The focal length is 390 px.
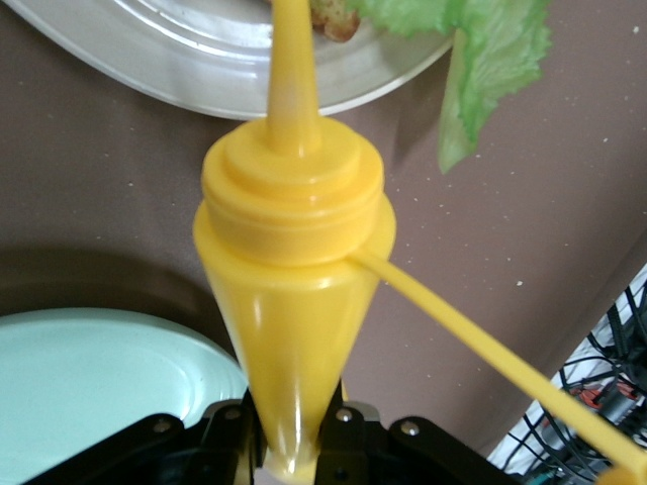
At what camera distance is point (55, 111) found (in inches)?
5.94

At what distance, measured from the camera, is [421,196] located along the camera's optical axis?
235mm

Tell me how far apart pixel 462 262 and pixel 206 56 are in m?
0.22

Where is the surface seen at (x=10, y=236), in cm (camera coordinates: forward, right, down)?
(17.0, -13.9, -0.3)

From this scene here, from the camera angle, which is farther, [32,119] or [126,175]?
[126,175]

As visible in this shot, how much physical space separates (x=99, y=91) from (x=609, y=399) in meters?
0.63

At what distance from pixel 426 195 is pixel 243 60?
0.13 m

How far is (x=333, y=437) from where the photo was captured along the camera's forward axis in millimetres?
107

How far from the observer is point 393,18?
114 mm

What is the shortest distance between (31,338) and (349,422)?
0.17 metres

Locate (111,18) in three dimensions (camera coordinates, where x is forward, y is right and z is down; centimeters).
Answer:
(13.0, -7.2, -7.6)

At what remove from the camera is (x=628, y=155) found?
276 mm

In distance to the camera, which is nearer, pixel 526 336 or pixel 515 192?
pixel 515 192

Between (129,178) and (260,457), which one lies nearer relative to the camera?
(260,457)

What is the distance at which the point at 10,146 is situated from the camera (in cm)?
15.3

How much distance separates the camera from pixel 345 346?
9.6cm

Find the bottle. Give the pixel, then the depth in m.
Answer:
(293, 263), 0.072 m

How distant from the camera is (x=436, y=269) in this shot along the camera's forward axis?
27.8 centimetres
